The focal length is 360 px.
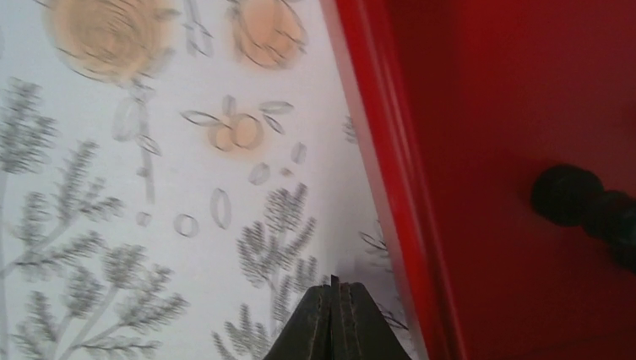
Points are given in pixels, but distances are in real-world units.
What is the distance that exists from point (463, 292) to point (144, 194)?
0.314 ft

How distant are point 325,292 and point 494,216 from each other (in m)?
0.05

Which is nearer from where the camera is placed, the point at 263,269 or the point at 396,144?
the point at 396,144

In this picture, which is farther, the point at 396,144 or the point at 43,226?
the point at 43,226

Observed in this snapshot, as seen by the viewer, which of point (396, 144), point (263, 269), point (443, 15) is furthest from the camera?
point (263, 269)

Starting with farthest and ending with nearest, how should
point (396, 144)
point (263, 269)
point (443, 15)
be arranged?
point (263, 269), point (443, 15), point (396, 144)

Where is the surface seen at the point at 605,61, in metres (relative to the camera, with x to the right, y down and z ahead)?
(0.073, -0.030, 0.088)

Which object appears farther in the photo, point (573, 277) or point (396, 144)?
point (573, 277)

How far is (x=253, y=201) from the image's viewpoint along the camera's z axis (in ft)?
0.33

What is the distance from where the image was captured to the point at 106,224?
0.341ft

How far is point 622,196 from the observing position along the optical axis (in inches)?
3.11

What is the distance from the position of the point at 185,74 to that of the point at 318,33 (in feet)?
0.12

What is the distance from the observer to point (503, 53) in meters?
0.09

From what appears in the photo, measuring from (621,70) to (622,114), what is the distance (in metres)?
0.01

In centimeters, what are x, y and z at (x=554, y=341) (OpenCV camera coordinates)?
(7.2, 4.9, 10.7)

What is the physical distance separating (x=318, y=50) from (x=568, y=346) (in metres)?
0.11

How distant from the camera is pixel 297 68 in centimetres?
9.2

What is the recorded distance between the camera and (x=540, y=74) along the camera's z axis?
8.9cm

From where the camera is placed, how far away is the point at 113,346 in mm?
115

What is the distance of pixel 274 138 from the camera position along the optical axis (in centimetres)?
9.7

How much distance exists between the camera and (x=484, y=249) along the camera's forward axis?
0.10 meters

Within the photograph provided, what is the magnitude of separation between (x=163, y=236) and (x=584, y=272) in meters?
0.12

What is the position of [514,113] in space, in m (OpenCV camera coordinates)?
(0.051, -0.017, 0.092)
